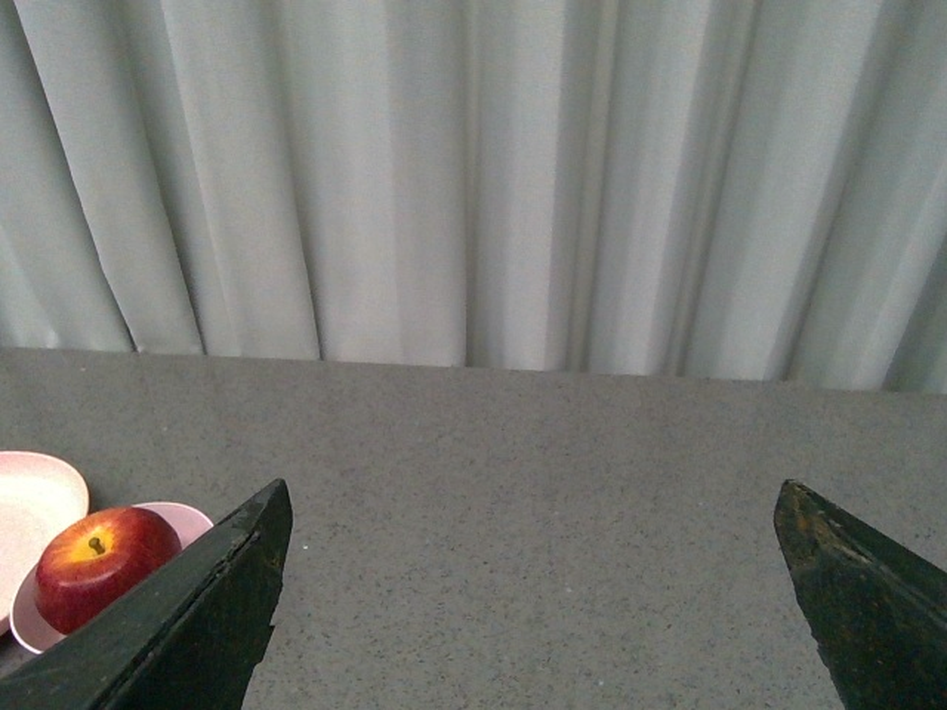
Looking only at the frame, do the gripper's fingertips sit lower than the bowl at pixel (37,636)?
No.
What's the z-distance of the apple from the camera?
Approx. 355 mm.
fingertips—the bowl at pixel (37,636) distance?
Approx. 398 mm.
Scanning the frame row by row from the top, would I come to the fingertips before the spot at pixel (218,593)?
Yes.
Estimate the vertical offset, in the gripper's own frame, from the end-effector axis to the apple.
205 mm down.
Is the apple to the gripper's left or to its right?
Left.
